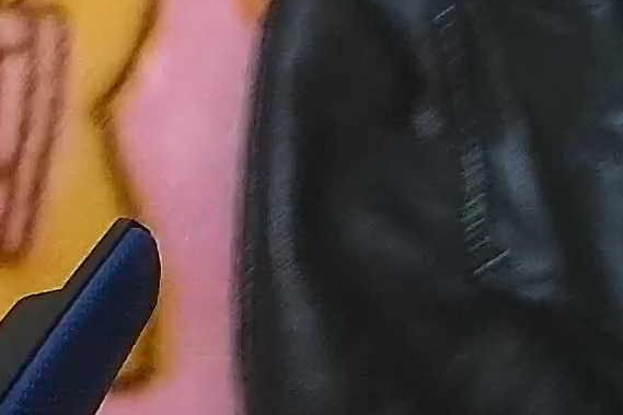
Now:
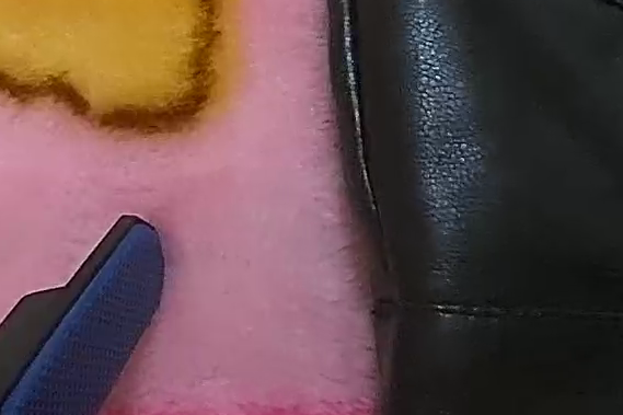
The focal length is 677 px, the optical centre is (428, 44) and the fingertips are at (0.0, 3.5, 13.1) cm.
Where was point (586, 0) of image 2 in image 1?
[457, 282]
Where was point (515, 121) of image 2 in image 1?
[370, 403]
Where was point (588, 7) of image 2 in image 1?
[459, 288]
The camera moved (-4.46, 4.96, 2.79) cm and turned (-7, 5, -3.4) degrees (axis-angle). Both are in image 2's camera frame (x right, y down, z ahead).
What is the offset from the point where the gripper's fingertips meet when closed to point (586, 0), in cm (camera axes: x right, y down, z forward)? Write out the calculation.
In image 1: (457, 282)
Lens distortion: small
Without the rotation = (457, 282) rotated by (7, -5, 3.4) degrees = (387, 192)
Shift in x = 387 - 586 = -199 px
Pixels from centre = 387 - 428 = -41 px
Depth = (focal length * move right - pixels from centre * move ahead) / shift = (677 * (-4.46) - (-41) * 2.79) / (-199) = (-3019.42 - (-114.39)) / (-199) = -2905.03 / (-199) = 14.6 cm
Right of the camera = (x - centre x) * depth / focal length = (586 - 428) * 14.6 / 677 = 3.4 cm
Down from the camera = (y - centre y) * depth / focal length = (0 - 44) * 14.6 / 677 = -0.9 cm
From the fingertips = (right, down, depth) - fingertips = (3.4, -0.9, 14.6) - (0.0, 3.5, 13.1) = (3.4, -4.4, 1.5) cm
Is that point where the fingertips would close? no
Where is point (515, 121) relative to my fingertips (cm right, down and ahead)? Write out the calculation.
In image 1: (370, 403)
Lens distortion: significant, but it mostly cancels in the depth
Without the rotation = (370, 403) rotated by (7, -5, 3.4) degrees = (297, 301)
Shift in x = 297 - 515 = -218 px
Pixels from centre = 297 - 428 = -131 px
Depth = (focal length * move right - pixels from centre * move ahead) / shift = (677 * (-4.46) - (-131) * 2.79) / (-218) = (-3019.42 - (-365.49)) / (-218) = -2653.93 / (-218) = 12.2 cm
Right of the camera = (x - centre x) * depth / focal length = (515 - 428) * 12.2 / 677 = 1.6 cm
Down from the camera = (y - centre y) * depth / focal length = (121 - 44) * 12.2 / 677 = 1.4 cm
From the fingertips = (right, down, depth) - fingertips = (1.6, 1.4, 12.2) - (0.0, 3.5, 13.1) = (1.6, -2.1, -0.9) cm
Is that point where the fingertips would close? no
